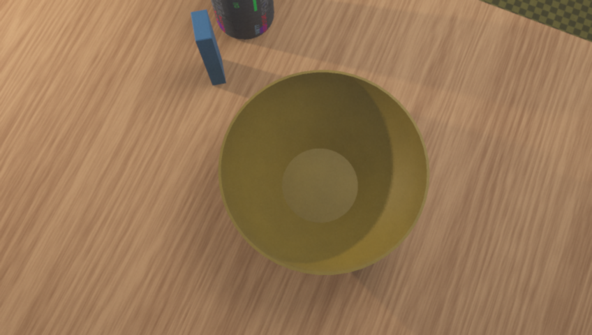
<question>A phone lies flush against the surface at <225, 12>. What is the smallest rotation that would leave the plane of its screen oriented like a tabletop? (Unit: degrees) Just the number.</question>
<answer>90</answer>
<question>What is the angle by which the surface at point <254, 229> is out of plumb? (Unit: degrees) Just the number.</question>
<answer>31</answer>
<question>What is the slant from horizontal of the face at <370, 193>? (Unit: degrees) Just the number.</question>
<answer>45</answer>
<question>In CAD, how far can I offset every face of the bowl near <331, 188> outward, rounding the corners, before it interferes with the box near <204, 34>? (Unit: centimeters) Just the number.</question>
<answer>6.6</answer>
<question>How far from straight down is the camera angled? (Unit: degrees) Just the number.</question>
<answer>14</answer>
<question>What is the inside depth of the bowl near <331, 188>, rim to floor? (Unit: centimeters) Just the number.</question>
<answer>8.2</answer>
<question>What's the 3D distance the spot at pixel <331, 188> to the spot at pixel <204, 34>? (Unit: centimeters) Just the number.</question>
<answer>22.0</answer>
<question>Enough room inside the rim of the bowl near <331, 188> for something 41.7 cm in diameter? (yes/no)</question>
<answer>No.</answer>
